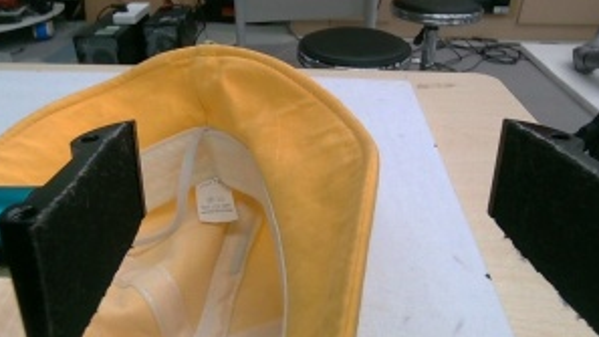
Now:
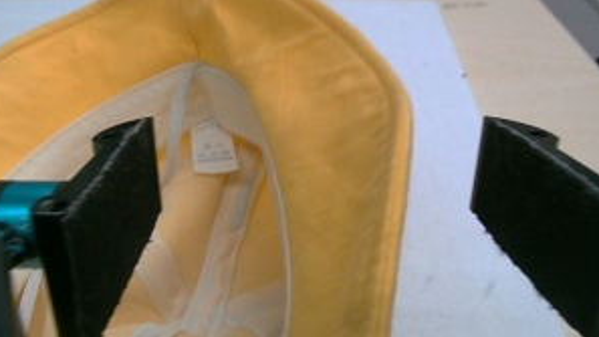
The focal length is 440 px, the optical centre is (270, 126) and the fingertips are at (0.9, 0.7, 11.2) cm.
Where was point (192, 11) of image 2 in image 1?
[203, 84]
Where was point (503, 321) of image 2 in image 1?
out of view
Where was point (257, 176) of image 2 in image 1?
[254, 227]
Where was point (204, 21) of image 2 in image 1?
[213, 92]
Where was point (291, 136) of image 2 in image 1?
[286, 182]
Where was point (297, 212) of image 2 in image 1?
[292, 238]
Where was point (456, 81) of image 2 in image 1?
[428, 151]
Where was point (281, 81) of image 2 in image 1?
[278, 140]
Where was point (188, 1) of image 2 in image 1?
[200, 76]
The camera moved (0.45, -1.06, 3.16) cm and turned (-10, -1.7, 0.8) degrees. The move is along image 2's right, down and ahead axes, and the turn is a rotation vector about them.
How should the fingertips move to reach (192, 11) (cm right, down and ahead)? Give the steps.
Match in image 1: (203, 84)
Lens distortion: small
Without the rotation = (203, 84) rotated by (10, 1.7, -0.8) degrees = (213, 6)
Shift in x = 213 − 192 = 21 px
Pixels from centre = 213 − 270 = -57 px
Depth = (focal length × move right − pixels from centre × move ahead) / shift = (440 × 0.45 − (-57) × 3.16) / 21 = (198 − (-180.12)) / 21 = 378.12 / 21 = 18.0 cm
Right of the camera = (x − centre x) × depth / focal length = (192 − 270) × 18.0 / 440 = -3.2 cm
Down from the camera = (y − centre y) × depth / focal length = (11 − 126) × 18.0 / 440 = -4.7 cm
From the fingertips = (right, down, depth) − fingertips = (-3.2, -4.7, 18.0) − (0.9, 0.7, 11.2) = (-4.1, -5.4, 6.8) cm
Would closing now pinch that exact spot? no
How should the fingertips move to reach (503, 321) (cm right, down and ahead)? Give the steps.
Match in image 1: out of view, so can't triangulate
Depth ≈ 15.9 cm
Right of the camera = (x − centre x) × depth / focal length = (503 − 270) × 15.9 / 440 = 8.4 cm
Down from the camera = (y − centre y) × depth / focal length = (321 − 126) × 15.9 / 440 = 7.0 cm
From the fingertips = (right, down, depth) − fingertips = (8.4, 7.0, 15.9) − (0.9, 0.7, 11.2) = (7.5, 6.3, 4.7) cm
Would closing now pinch that exact spot? no
